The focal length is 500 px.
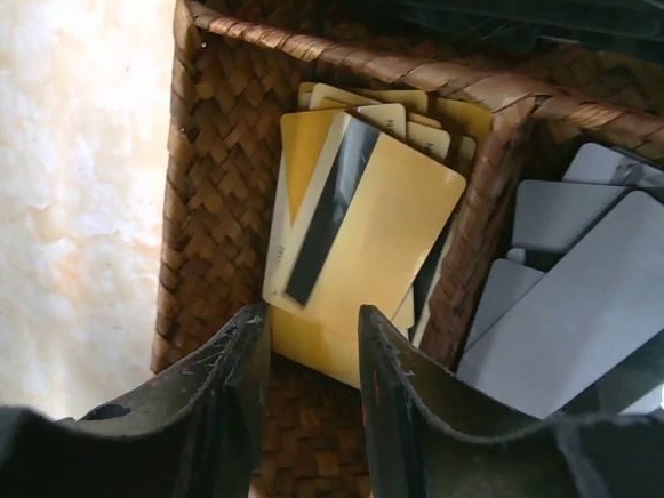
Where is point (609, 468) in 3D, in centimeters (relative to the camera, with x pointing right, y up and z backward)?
(1.8, -1.4, -3.2)

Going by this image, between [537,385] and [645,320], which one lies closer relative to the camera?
[645,320]

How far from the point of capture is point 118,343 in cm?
33.3

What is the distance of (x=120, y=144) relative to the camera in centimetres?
28.0

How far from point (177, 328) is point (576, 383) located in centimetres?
14.6

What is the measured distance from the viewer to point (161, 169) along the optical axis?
26.9cm

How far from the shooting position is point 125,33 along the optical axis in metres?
0.257

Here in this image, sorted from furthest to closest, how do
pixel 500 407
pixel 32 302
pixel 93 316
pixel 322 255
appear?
1. pixel 32 302
2. pixel 93 316
3. pixel 322 255
4. pixel 500 407

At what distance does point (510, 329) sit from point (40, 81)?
0.307 metres

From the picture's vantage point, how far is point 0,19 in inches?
12.07

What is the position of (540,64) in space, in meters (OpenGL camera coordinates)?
(0.070, 0.062, -0.165)

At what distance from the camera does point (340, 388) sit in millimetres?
229

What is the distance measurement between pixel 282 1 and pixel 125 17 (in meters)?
0.131

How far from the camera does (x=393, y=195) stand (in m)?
0.185

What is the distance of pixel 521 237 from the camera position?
170 mm

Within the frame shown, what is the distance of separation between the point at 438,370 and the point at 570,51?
12.4cm

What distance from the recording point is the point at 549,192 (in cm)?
16.3

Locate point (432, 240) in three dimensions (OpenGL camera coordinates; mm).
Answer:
(37, 3, -185)

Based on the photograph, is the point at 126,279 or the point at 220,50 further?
the point at 126,279

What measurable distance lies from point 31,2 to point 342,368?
0.918ft

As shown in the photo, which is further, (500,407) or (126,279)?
(126,279)

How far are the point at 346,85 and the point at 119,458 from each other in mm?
170

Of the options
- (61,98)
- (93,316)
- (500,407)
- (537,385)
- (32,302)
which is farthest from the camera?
(32,302)
